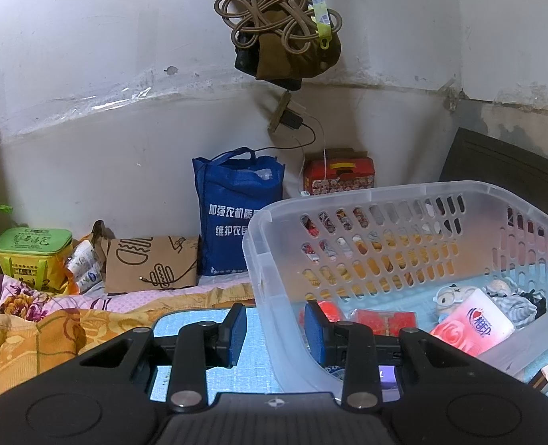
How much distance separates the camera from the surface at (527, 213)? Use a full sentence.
The image puts the surface at (527, 213) at a depth of 20 cm.
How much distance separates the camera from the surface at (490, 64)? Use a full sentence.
The image puts the surface at (490, 64) at a depth of 84 cm.
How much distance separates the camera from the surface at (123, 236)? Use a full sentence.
The image puts the surface at (123, 236) at a depth of 86 cm.
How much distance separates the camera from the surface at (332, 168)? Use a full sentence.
The image puts the surface at (332, 168) at a depth of 96 cm.
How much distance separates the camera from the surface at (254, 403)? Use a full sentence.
The image puts the surface at (254, 403) at a depth of 6 cm.
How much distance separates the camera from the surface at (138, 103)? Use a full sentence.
The image puts the surface at (138, 103) at a depth of 73 cm.
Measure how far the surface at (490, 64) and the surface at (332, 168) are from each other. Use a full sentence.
The straight-line distance between the surface at (490, 64) and the surface at (332, 168) is 84 cm.
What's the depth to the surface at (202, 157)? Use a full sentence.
The distance from the camera to the surface at (202, 157) comes out to 85 cm.
